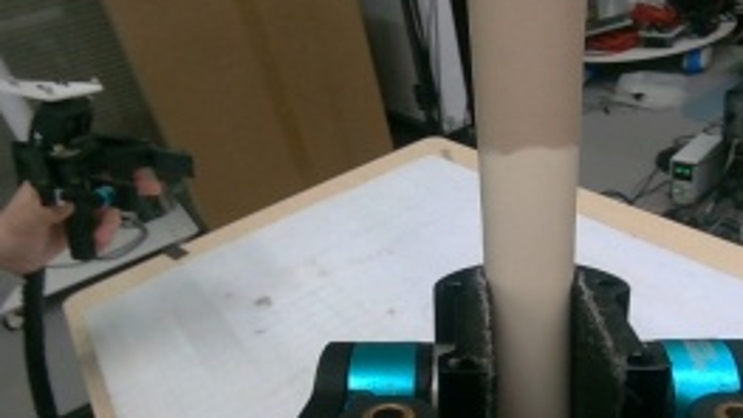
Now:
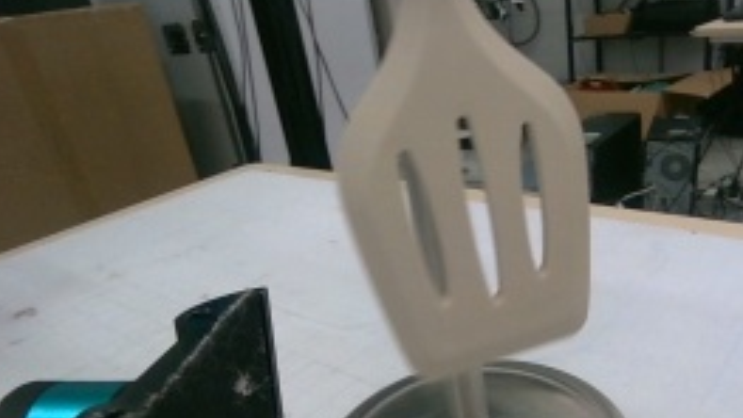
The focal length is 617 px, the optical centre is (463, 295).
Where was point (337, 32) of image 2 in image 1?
out of view
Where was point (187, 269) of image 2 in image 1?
[379, 276]
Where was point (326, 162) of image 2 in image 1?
hidden
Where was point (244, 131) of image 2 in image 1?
[426, 71]
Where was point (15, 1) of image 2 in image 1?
out of view
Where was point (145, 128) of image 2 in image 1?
[338, 53]
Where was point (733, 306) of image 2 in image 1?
out of view
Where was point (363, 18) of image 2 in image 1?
out of view
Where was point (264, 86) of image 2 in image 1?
[447, 24]
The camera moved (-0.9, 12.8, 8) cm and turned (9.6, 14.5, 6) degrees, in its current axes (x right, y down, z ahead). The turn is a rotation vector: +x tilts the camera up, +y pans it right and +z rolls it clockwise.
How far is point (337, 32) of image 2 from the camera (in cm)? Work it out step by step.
Match in image 1: out of view, so can't triangulate
Depth ≈ 240.2 cm
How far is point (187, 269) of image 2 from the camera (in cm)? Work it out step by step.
Match in image 1: (379, 276)
Lens distortion: small
Without the rotation = (379, 276) rotated by (-9.6, -14.5, -6) degrees = (213, 401)
Disparity in y = 401 − 269 = 132 px
Pixels from centre = 401 − 295 = 106 px
Depth = (focal length × move down − pixels from centre × move ahead) ÷ disparity = (617 × 12.8 − 106 × 8) ÷ 132 = (7897.6 − 848) ÷ 132 = 7049.6 ÷ 132 = 53.4 cm
